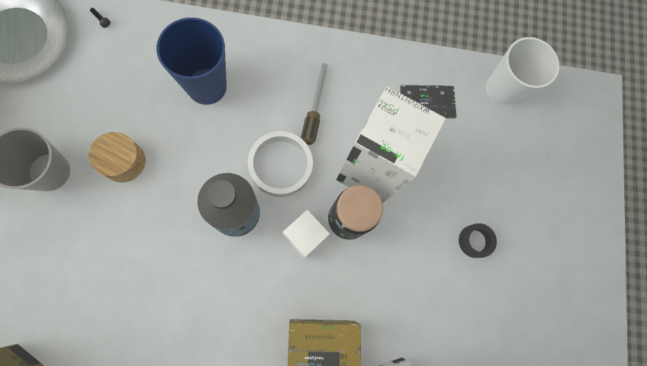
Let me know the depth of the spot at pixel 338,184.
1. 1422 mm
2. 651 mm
2

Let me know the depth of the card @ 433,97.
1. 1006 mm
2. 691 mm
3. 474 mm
2

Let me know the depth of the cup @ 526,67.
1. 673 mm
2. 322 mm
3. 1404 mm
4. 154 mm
1

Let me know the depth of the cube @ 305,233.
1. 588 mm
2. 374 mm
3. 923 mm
1

